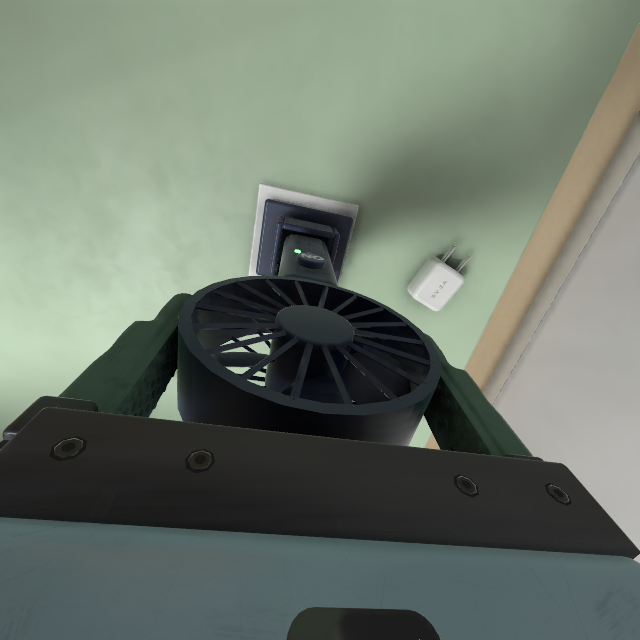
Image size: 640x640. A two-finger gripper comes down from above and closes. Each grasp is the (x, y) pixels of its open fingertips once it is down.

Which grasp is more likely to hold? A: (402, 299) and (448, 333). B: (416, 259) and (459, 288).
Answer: B

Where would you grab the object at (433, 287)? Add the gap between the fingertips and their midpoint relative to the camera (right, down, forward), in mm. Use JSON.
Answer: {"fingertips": [[396, 285], [473, 266]], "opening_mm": 78, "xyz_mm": [115, -44, 318]}

